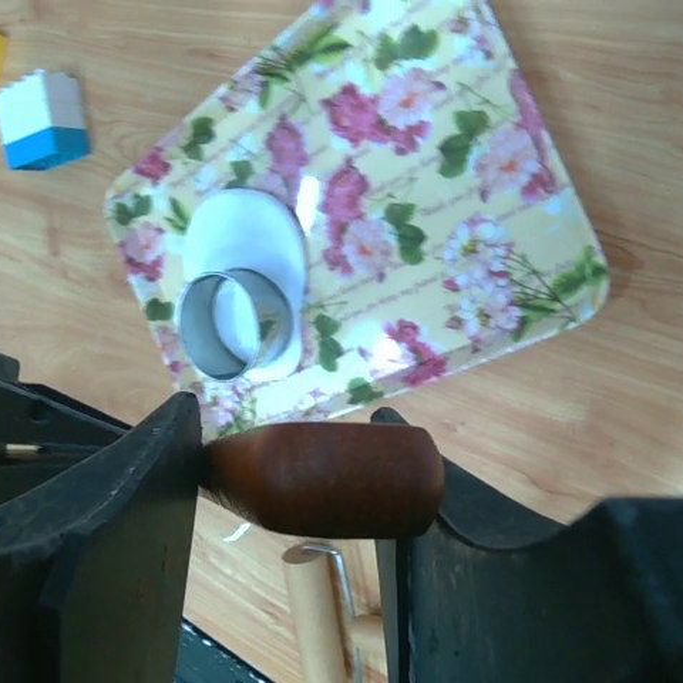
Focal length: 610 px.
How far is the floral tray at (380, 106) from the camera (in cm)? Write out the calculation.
Real size ~ 21.3 cm
Edges: (271, 45), (416, 384)
Size in the image = sqrt((416 - 271)**2 + (384 - 45)**2) = 369 px
Distance = focal length * real size / size in the image = 610 * 21.3 / 369 = 35.2 cm
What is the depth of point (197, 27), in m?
0.396
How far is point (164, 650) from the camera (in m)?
0.107
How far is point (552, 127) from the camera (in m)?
0.294
